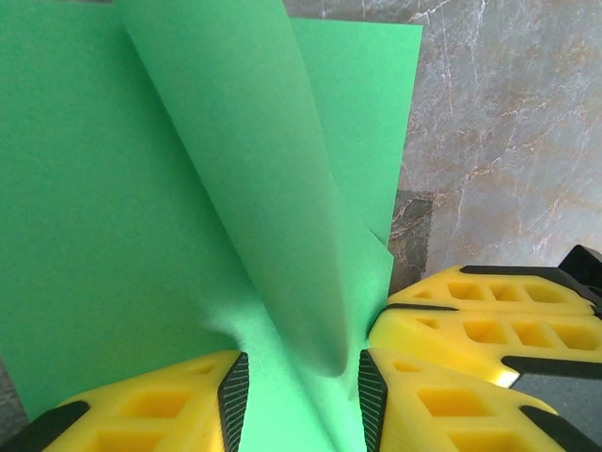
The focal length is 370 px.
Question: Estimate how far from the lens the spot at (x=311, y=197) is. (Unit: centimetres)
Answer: ~7.7 centimetres

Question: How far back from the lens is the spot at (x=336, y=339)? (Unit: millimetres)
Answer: ~100 millimetres

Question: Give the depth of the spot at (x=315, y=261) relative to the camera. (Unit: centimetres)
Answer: ~8.4 centimetres

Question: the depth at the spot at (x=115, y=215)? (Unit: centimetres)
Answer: ~6.0 centimetres

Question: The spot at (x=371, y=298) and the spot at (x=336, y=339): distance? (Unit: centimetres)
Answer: ~2.0 centimetres

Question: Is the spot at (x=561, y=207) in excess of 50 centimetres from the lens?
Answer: no

